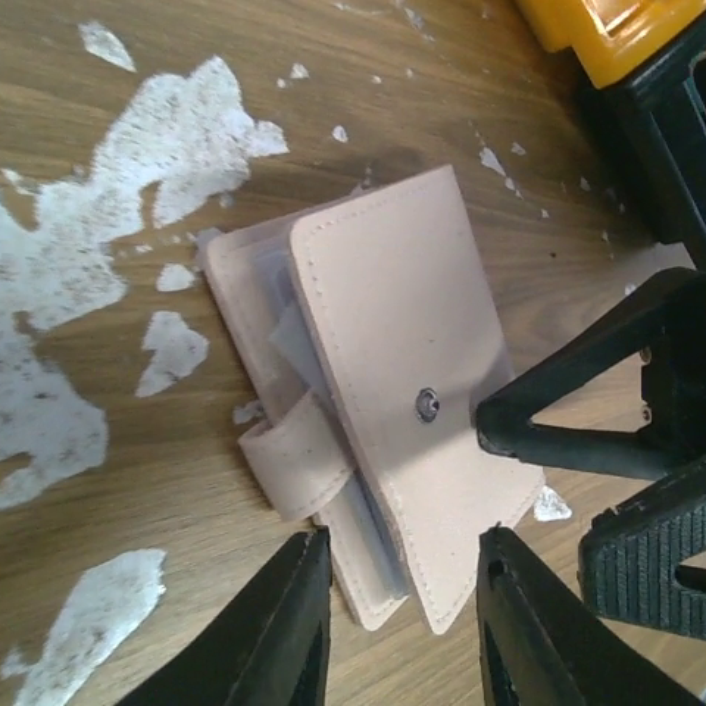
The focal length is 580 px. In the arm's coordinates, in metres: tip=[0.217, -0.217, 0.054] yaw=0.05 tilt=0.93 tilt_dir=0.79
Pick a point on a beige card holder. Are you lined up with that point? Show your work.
Beige card holder: pixel (358, 308)
Spot straight below the gripper: (252, 531)
Gap right in the image: about 0.011 m
Gap up in the image: about 0.048 m
Image right, in the arm's axes = (cos(yaw), sin(yaw)) = (cos(0.05), sin(0.05)) = (0.999, 0.050)
Image up, in the arm's axes = (-sin(yaw), cos(yaw)) = (-0.050, 0.999)
Move = gap right * image right + gap up * image up = 0.011 * (0.999, 0.050) + 0.048 * (-0.050, 0.999) = (0.009, 0.049) m
New position = tip + move = (0.217, -0.217) + (0.009, 0.049) = (0.226, -0.168) m
Length of the move = sqrt(0.009^2 + 0.049^2) = 0.050 m
Lined up (within 0.02 m)? 0.050 >= 0.02, so no
